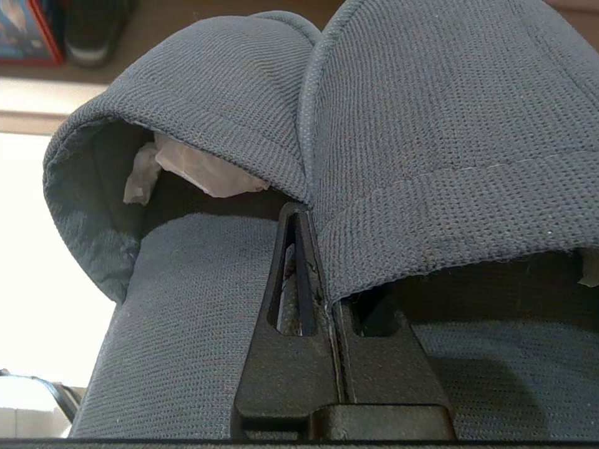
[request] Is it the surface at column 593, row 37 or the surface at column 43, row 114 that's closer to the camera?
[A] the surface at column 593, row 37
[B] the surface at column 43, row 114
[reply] [B]
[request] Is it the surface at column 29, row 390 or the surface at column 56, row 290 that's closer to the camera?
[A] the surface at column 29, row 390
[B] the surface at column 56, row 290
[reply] [A]
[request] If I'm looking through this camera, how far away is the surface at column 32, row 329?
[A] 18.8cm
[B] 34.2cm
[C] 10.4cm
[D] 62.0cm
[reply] [D]
